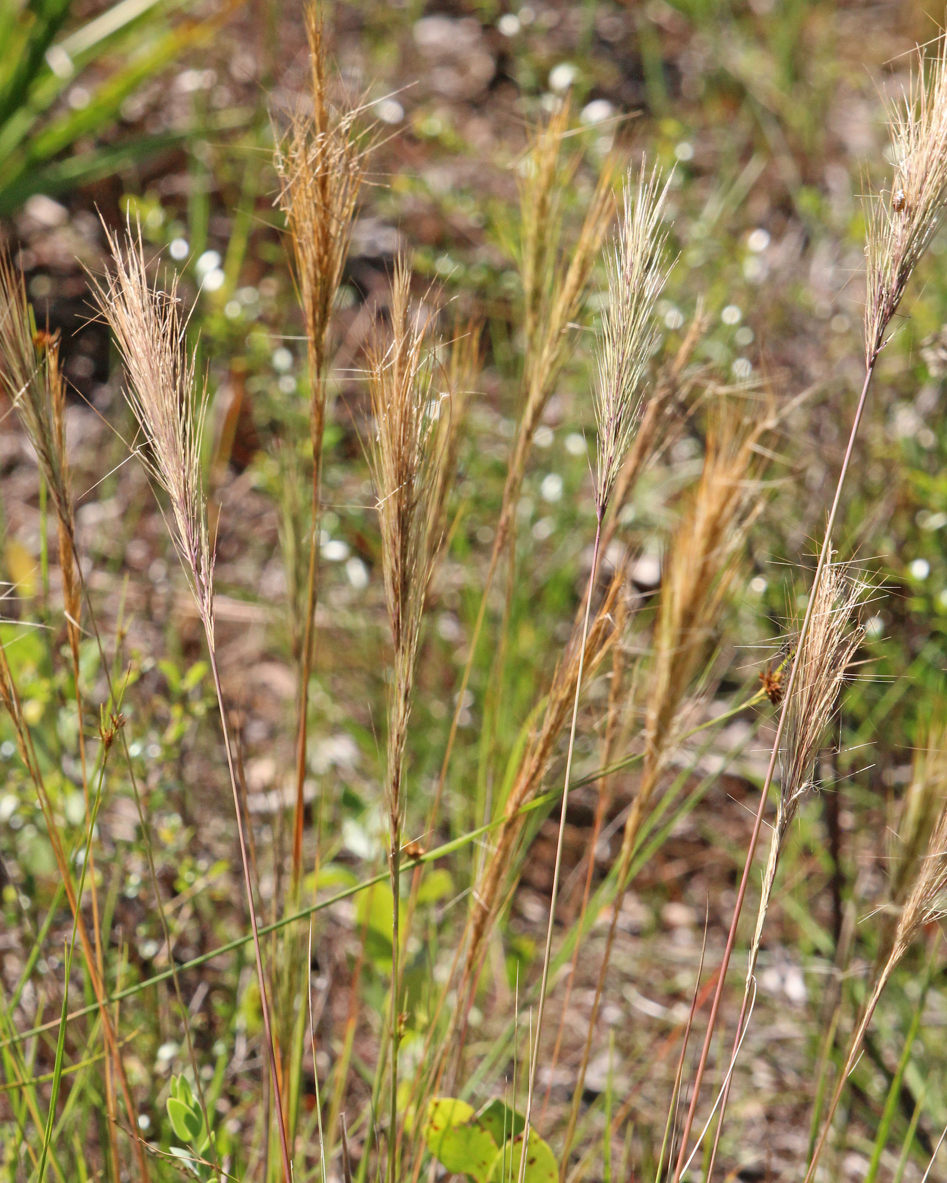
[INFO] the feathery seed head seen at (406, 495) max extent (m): 0.240
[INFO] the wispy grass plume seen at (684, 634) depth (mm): 728
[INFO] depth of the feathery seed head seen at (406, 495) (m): 0.635
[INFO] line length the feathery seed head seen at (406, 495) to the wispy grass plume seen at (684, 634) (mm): 166
